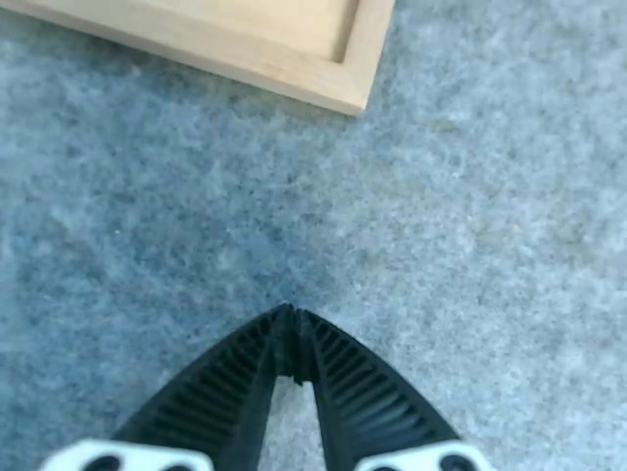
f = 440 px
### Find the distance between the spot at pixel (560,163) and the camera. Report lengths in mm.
136 mm

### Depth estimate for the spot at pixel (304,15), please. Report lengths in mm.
128 mm

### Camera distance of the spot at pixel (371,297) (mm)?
130 mm

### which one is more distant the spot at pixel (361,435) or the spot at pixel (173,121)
the spot at pixel (173,121)

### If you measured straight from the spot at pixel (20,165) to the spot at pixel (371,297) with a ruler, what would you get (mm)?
103 mm

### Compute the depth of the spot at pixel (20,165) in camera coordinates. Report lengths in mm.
118 mm

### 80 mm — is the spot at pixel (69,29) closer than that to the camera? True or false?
false

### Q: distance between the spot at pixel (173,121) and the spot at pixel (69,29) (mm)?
38 mm

